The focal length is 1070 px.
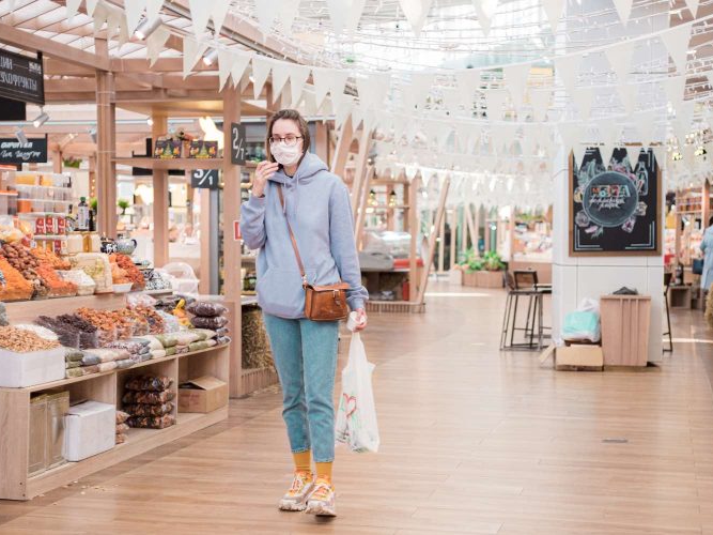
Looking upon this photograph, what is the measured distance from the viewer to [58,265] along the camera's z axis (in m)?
5.98

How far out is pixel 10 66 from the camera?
7.28 m

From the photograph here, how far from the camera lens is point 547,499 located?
4.79 metres

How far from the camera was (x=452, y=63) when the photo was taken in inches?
742

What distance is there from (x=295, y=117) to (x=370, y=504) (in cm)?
169

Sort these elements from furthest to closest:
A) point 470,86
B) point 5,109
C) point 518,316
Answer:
point 518,316 > point 5,109 > point 470,86

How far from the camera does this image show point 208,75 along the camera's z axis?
8370 mm

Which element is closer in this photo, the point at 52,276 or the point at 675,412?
the point at 52,276

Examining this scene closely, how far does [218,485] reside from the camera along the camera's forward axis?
16.5 ft

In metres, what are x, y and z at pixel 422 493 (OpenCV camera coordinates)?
(0.30, 1.02, 4.87)

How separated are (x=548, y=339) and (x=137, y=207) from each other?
55.2 feet

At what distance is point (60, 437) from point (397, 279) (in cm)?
1441

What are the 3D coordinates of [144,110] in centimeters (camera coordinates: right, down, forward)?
(-177, -131, 899)

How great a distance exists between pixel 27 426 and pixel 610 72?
16.0ft

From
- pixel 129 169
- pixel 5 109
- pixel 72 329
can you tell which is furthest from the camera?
pixel 129 169

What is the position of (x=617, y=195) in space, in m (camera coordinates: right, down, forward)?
(2.53, -0.70, 10.43)

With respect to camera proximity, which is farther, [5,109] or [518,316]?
[518,316]

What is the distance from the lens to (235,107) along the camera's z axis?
7807 millimetres

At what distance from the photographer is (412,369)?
9.87 metres

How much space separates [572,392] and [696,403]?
0.99 m

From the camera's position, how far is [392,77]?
24.3 ft

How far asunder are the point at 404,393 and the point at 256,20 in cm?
308

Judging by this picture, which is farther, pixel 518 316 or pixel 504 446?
pixel 518 316
